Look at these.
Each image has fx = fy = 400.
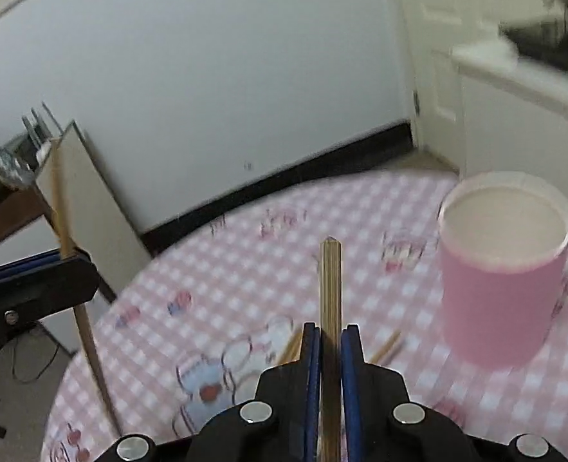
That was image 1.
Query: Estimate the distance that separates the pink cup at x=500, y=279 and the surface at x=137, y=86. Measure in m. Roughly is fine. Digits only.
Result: 1.5
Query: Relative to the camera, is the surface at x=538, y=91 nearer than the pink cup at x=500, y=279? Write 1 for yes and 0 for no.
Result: 0
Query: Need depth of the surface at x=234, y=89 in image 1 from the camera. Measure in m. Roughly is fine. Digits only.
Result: 1.5
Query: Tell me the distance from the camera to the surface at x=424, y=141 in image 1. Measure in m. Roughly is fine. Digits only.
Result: 1.7
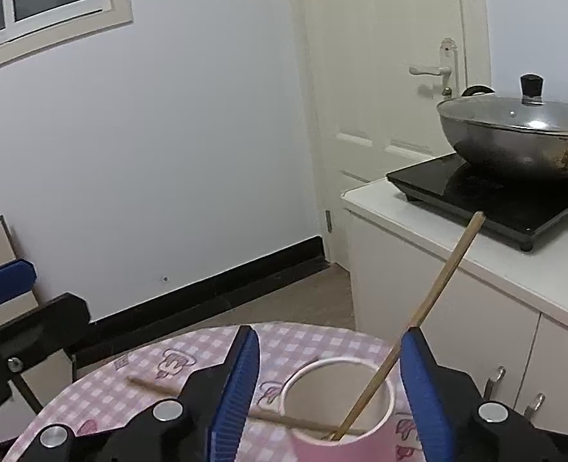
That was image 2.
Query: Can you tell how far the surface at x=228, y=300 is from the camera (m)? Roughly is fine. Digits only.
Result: 1.8
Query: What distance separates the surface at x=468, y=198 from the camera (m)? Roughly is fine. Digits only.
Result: 0.5
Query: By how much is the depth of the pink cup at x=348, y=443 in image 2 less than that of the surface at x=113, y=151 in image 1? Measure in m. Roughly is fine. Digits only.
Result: 1.3
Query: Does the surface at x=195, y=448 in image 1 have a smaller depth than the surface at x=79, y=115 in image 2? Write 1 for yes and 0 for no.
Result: 1
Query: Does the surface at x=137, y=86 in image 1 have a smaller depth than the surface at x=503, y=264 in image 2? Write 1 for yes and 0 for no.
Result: 0
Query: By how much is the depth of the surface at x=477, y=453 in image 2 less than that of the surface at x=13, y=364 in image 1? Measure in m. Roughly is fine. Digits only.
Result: 1.4
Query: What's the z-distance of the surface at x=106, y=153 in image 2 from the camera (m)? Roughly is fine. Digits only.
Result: 1.5
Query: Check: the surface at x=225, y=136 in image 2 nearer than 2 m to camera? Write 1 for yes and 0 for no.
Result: 1
